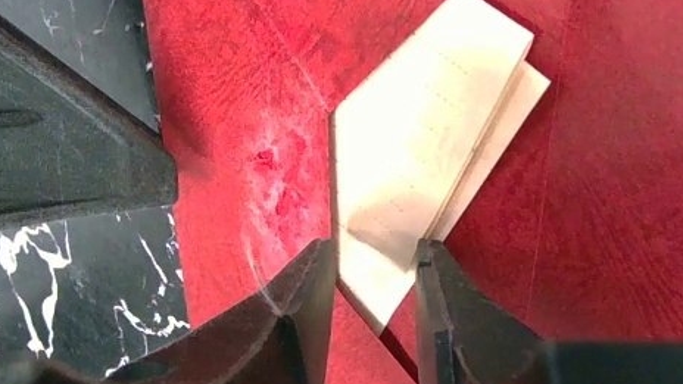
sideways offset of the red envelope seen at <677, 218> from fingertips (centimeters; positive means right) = 6
